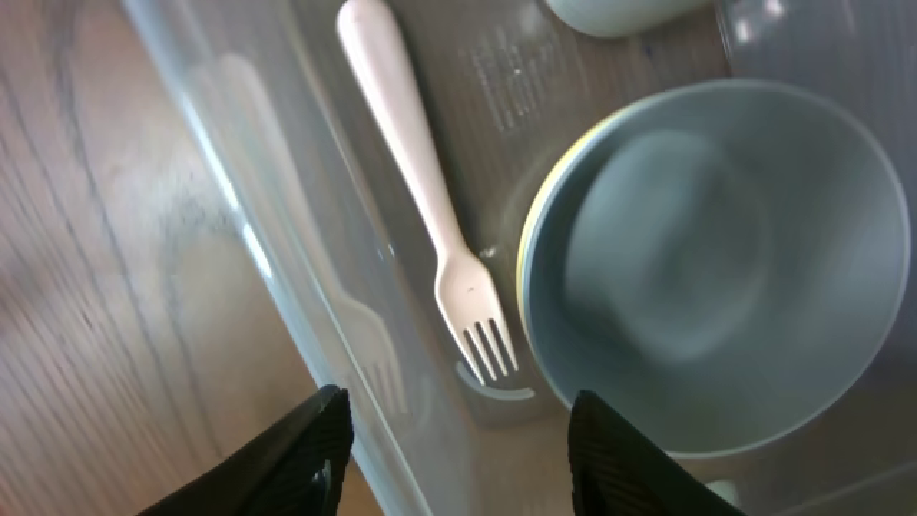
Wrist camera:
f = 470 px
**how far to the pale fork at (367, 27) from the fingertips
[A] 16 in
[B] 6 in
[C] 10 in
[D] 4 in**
B

